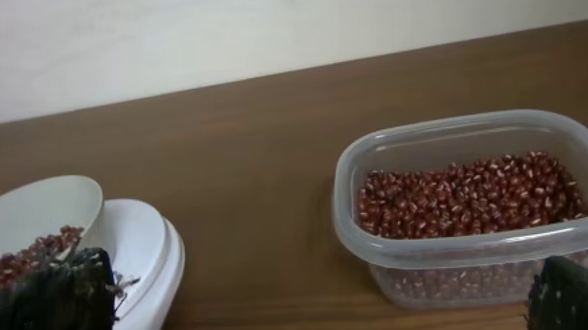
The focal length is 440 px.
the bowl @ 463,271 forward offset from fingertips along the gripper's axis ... 109 millimetres
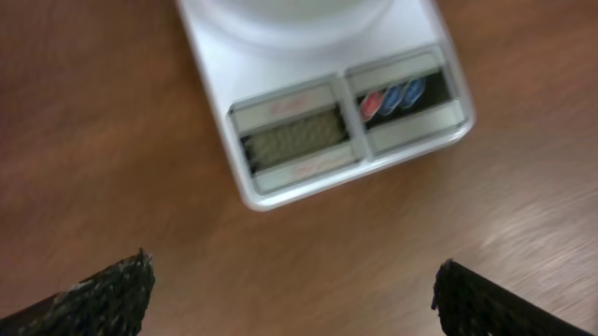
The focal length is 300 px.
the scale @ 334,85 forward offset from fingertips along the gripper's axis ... 122 millimetres
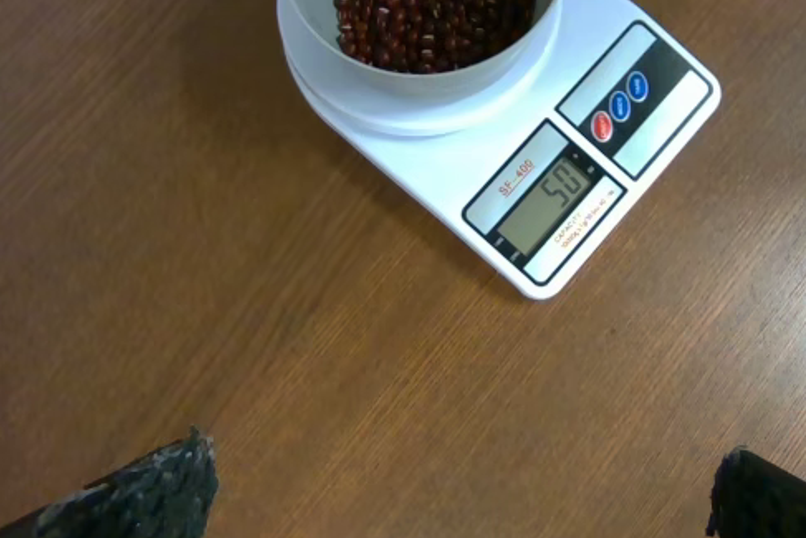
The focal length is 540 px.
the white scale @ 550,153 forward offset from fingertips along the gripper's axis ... 206 millimetres
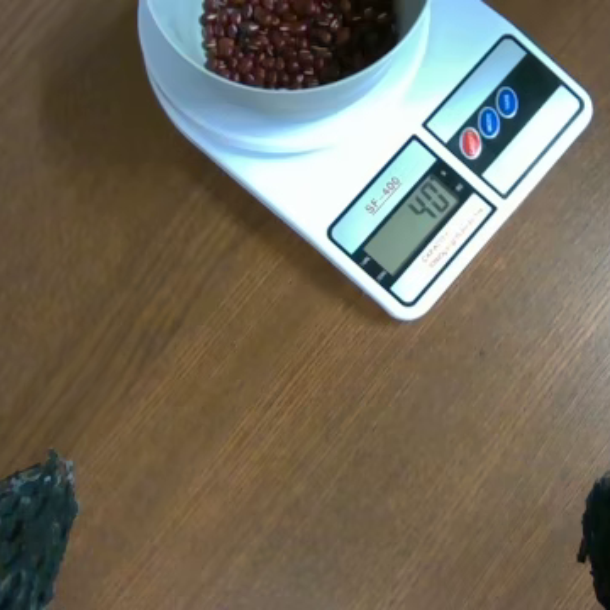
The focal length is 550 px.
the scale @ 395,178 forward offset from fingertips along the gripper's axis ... 203 millimetres
